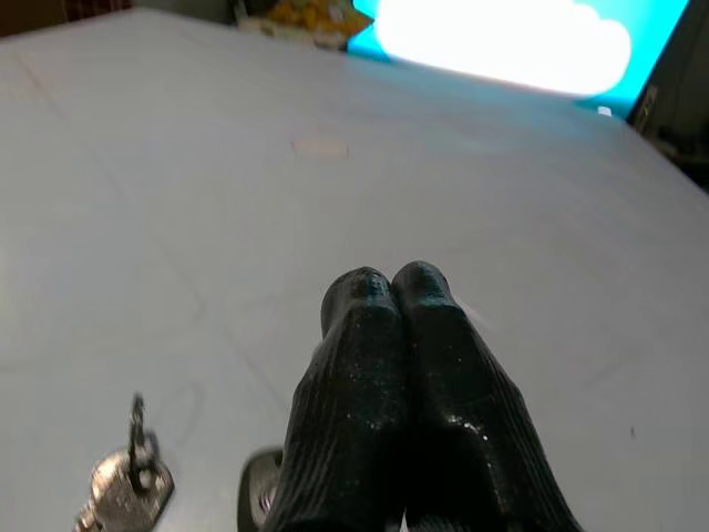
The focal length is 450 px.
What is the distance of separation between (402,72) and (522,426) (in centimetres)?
84.3

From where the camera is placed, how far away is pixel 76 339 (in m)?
0.19

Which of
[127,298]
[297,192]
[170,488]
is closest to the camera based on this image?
[170,488]

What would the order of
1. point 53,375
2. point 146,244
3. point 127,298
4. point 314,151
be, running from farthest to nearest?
point 314,151
point 146,244
point 127,298
point 53,375

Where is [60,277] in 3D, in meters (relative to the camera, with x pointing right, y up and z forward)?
(-0.142, -0.008, 0.215)

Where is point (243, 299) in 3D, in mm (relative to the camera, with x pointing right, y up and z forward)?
(-56, -19, 223)

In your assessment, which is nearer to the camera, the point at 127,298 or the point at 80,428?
the point at 80,428

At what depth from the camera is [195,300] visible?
0.22 meters

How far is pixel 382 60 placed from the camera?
0.86 m

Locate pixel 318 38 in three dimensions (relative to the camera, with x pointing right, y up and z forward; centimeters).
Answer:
(-7.4, 44.4, 89.3)

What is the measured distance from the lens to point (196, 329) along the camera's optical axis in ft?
0.67

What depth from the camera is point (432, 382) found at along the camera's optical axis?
0.06m

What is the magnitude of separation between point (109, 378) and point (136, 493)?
0.05 meters

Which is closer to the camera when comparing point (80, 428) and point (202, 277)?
point (80, 428)

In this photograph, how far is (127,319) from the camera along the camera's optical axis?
0.660ft

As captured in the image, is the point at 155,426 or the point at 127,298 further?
the point at 127,298

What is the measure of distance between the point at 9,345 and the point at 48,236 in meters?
0.08

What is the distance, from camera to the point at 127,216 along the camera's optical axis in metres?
0.26

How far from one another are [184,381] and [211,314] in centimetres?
3.9

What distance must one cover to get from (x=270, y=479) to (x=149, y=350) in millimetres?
79

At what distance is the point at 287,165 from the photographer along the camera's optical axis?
1.141 feet

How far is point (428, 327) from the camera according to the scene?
71 mm

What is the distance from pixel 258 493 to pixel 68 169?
0.26 metres
